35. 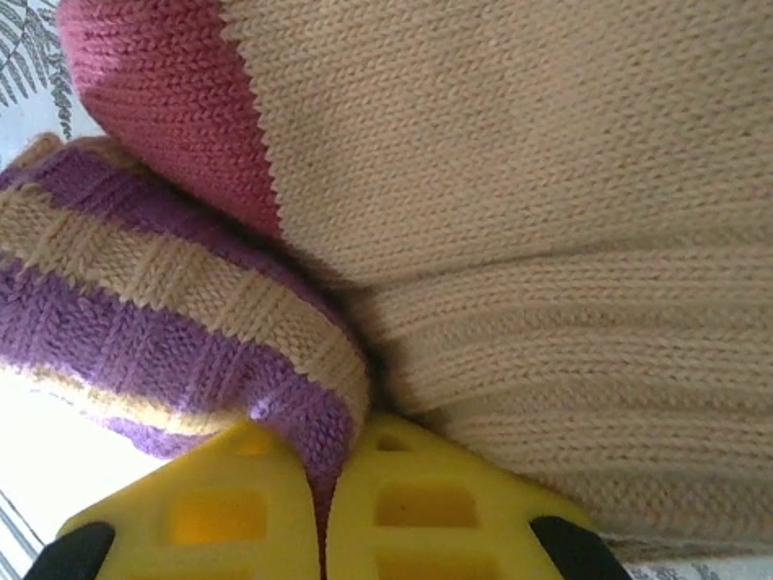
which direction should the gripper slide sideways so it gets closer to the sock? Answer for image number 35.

left

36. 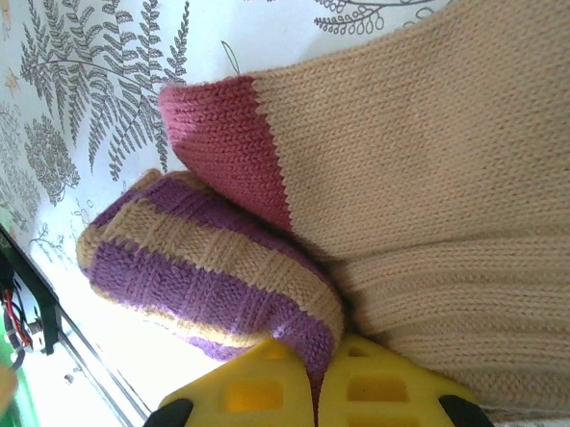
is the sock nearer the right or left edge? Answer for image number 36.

left

